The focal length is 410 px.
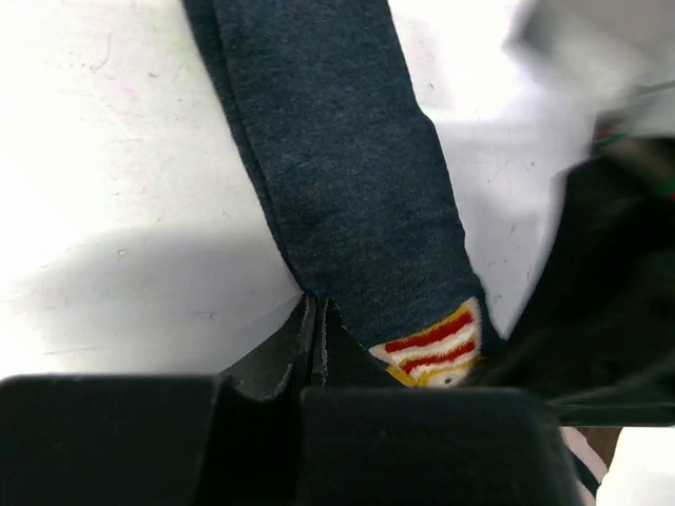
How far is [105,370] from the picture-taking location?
119mm

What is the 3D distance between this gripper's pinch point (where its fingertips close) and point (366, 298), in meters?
0.02

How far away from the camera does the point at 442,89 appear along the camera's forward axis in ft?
0.64

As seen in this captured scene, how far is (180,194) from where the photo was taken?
0.432ft

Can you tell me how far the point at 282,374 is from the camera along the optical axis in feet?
0.26

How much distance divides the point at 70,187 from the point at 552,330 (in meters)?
0.16

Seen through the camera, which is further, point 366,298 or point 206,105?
point 366,298

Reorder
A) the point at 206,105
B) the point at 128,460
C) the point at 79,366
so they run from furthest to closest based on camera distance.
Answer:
1. the point at 206,105
2. the point at 79,366
3. the point at 128,460

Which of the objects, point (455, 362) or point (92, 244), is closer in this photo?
point (92, 244)

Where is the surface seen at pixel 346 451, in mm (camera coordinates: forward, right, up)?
(30, 1, -14)

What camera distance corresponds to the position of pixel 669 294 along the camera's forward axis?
0.10 meters

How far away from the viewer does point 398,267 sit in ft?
0.54

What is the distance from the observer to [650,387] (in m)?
0.14

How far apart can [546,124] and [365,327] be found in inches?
6.80

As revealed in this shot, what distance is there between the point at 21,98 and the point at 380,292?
0.13m

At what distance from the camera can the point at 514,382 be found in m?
0.16

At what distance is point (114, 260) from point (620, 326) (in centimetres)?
14.9

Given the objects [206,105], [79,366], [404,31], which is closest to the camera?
[79,366]

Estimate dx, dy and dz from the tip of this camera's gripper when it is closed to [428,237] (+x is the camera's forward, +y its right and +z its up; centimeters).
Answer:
(2.2, 4.4, 2.5)

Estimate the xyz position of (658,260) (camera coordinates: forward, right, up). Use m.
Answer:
(0.101, 0.080, -0.001)

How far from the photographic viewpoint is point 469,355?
0.18 m

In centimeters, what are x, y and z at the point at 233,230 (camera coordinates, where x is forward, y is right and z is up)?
(14.1, -3.5, 0.9)

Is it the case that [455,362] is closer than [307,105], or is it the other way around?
[307,105]

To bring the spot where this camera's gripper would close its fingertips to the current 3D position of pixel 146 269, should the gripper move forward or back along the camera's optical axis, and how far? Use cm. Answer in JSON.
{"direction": "back", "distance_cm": 2.3}

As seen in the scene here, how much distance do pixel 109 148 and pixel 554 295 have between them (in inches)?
5.97

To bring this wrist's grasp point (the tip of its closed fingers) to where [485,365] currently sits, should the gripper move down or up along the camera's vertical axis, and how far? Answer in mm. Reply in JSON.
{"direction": "down", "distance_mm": 30}

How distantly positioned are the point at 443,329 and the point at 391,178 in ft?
0.22
